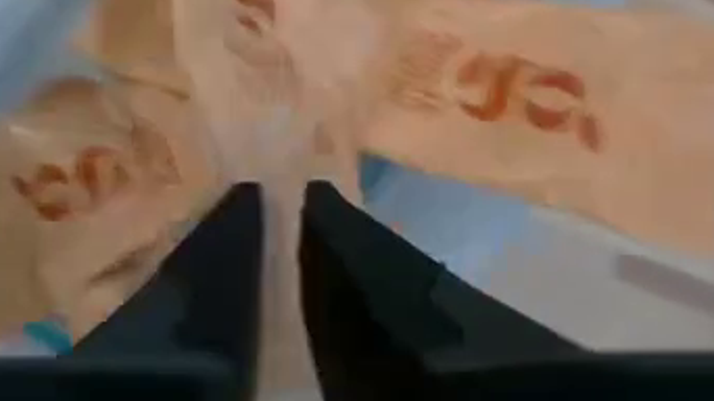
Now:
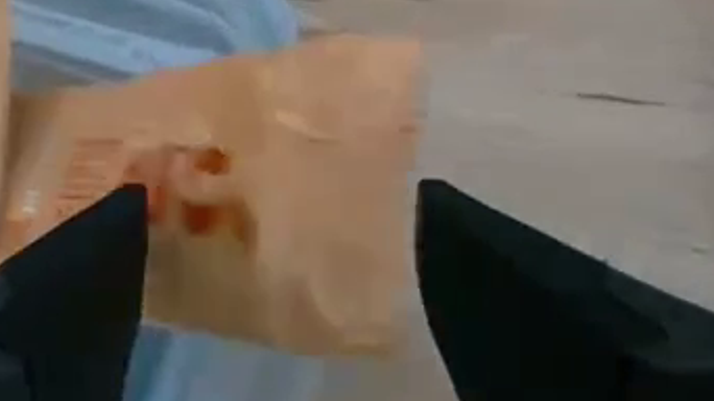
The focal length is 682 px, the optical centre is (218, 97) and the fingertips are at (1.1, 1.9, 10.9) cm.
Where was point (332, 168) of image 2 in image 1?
[673, 118]
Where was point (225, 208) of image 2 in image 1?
[575, 118]
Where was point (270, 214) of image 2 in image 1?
[618, 134]
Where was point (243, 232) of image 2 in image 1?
[592, 138]
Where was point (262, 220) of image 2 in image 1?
[611, 136]
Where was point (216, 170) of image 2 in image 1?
[566, 89]
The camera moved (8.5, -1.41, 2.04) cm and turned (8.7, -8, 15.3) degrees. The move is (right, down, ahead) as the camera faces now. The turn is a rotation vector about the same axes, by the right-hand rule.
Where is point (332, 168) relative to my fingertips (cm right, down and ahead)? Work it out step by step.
In image 1: (673, 118)
Lens distortion: small
Without the rotation = (673, 118) rotated by (-8.7, 8, -15.3) degrees = (829, 80)
Disparity in x = 829 − 332 = 497 px
Pixels from centre = 829 − 218 = 611 px
Depth = (focal length × move right − pixels from centre × move ahead) / disparity = (682 × 8.5 − 611 × 2.04) / 497 = (5797 − 1246.44) / 497 = 4550.56 / 497 = 9.2 cm
Right of the camera = (x − centre x) × depth / focal length = (332 − 218) × 9.2 / 682 = 1.5 cm
Down from the camera = (y − centre y) × depth / focal length = (168 − 97) × 9.2 / 682 = 1.0 cm
From the fingertips = (right, down, depth) − fingertips = (1.5, 1.0, 9.2) − (1.1, 1.9, 10.9) = (0.4, -0.9, -1.7) cm
Would the fingertips close on that exact spot? maybe
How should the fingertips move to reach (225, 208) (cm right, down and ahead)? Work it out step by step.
In image 1: (575, 118)
Lens distortion: small
Without the rotation = (575, 118) rotated by (-8.7, 8, -15.3) degrees = (715, 110)
Disparity in x = 715 − 225 = 490 px
Pixels from centre = 715 − 218 = 497 px
Depth = (focal length × move right − pixels from centre × move ahead) / disparity = (682 × 8.5 − 497 × 2.04) / 490 = (5797 − 1013.88) / 490 = 4783.12 / 490 = 9.8 cm
Right of the camera = (x − centre x) × depth / focal length = (225 − 218) × 9.8 / 682 = 0.1 cm
Down from the camera = (y − centre y) × depth / focal length = (208 − 97) × 9.8 / 682 = 1.6 cm
From the fingertips = (right, down, depth) − fingertips = (0.1, 1.6, 9.8) − (1.1, 1.9, 10.9) = (-1.0, -0.3, -1.1) cm
Would the fingertips close on that exact spot? yes
